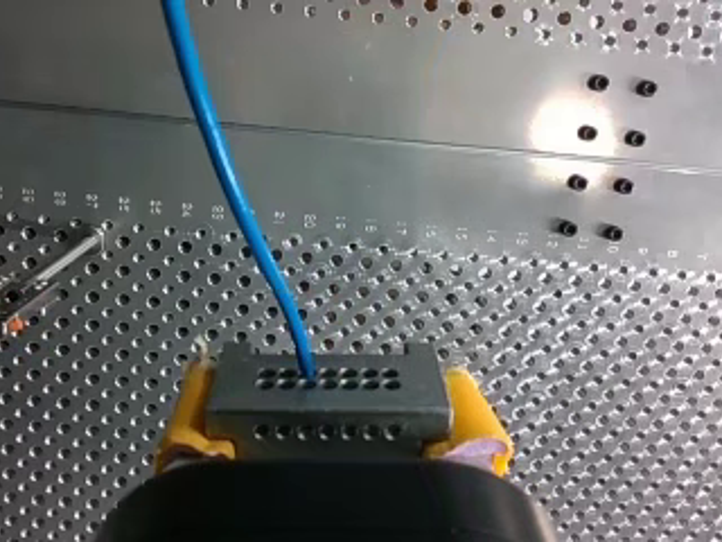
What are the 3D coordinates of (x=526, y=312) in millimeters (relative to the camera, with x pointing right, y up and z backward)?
(112, -28, -469)

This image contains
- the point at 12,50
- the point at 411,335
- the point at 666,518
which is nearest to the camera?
the point at 12,50

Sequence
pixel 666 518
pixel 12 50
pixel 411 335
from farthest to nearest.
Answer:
pixel 666 518 → pixel 411 335 → pixel 12 50

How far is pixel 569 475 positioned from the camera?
507 mm

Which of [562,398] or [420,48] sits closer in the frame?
[420,48]

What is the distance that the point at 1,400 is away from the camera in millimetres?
460

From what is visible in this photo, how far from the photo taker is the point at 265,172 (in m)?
0.43

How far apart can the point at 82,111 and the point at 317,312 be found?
0.641ft

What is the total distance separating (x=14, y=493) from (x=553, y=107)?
1.503 feet

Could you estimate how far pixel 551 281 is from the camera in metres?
0.46

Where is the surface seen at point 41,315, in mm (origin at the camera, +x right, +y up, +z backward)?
(-214, -29, -444)

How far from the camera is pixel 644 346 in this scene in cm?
48.3

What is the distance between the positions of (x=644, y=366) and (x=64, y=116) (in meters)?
0.42

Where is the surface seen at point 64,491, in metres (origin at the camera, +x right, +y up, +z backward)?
(-0.217, -0.161, -0.482)

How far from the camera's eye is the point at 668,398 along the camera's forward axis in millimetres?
496

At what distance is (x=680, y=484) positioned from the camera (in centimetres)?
51.5

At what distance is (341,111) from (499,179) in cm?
10.9

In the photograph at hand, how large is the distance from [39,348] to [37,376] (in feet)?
0.07

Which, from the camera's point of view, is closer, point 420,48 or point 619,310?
point 420,48

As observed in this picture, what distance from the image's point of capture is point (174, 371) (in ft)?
1.52

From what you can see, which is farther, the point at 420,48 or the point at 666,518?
the point at 666,518

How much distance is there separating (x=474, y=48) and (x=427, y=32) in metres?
0.03

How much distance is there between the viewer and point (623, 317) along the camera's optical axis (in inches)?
18.71
